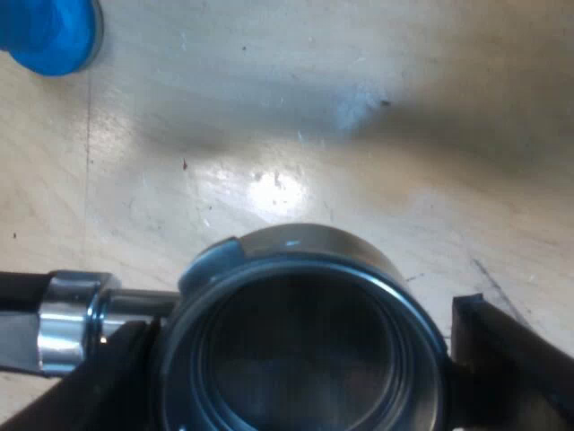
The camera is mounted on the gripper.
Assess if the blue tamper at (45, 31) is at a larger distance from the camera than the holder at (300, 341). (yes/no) yes
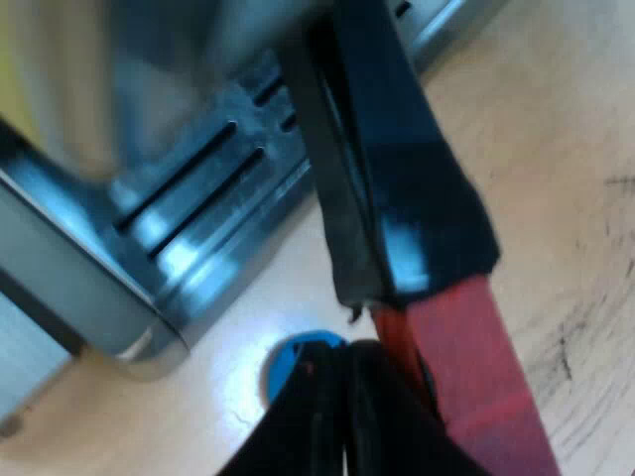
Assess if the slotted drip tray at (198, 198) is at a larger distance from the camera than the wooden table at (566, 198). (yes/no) no
